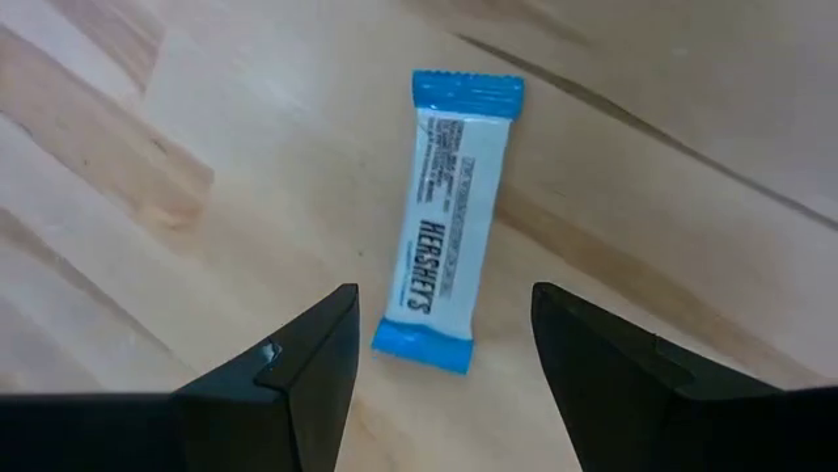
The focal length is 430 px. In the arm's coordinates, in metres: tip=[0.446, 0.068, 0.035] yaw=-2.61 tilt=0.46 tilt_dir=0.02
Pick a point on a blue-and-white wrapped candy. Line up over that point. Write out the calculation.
Blue-and-white wrapped candy: pixel (445, 215)
Spot straight below the gripper: (491, 275)
Offset right in the image: about -0.013 m
Offset up in the image: about 0.021 m
Image right, in the arm's axes = (cos(yaw), sin(yaw)) = (cos(-2.61), sin(-2.61)) = (-0.862, -0.507)
Image up, in the arm's axes = (-sin(yaw), cos(yaw)) = (0.507, -0.862)
Move = offset right * image right + offset up * image up = -0.013 * (-0.862, -0.507) + 0.021 * (0.507, -0.862) = (0.022, -0.012) m
Target = tip + move = (0.446, 0.068) + (0.022, -0.012) = (0.468, 0.056) m
Length of the move = sqrt(0.022^2 + (-0.012)^2) = 0.025 m
Lined up before moving (within 0.02 m)? 0.025 >= 0.02, so no
